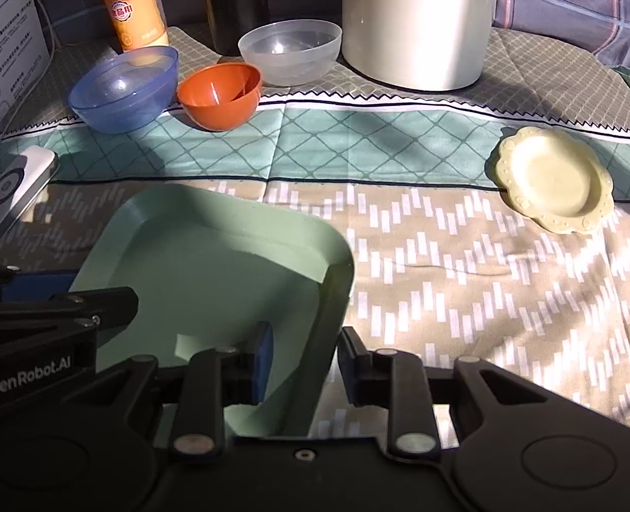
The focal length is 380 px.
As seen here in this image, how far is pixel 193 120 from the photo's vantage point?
291mm

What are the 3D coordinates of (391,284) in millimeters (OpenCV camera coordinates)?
(43, 16, 205)

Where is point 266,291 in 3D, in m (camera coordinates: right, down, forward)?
(-0.024, 0.017, 0.181)

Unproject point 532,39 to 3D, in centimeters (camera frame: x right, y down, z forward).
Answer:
(28.6, -27.8, 36.9)

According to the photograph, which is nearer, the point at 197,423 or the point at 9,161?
the point at 197,423

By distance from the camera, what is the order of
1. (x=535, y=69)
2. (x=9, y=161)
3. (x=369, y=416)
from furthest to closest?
(x=535, y=69) > (x=9, y=161) > (x=369, y=416)

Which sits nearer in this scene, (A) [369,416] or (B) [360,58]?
(A) [369,416]

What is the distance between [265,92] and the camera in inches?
11.94

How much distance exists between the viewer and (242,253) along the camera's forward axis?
19.1 centimetres

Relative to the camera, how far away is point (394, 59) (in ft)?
0.958

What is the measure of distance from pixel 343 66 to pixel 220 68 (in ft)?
0.399

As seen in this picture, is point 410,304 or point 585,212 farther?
point 585,212

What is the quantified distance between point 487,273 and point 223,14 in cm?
34.5

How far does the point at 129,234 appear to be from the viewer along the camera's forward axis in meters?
0.196

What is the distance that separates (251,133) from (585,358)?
0.278 meters

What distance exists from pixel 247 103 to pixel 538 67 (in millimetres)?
333

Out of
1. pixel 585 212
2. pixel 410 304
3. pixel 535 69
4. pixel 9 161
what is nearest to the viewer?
pixel 410 304

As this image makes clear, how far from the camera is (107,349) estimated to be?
0.548ft

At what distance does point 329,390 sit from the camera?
159mm

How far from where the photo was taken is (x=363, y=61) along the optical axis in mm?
311

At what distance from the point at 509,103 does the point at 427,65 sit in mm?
85

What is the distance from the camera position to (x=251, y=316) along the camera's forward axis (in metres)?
0.175

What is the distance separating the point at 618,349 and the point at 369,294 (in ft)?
0.534
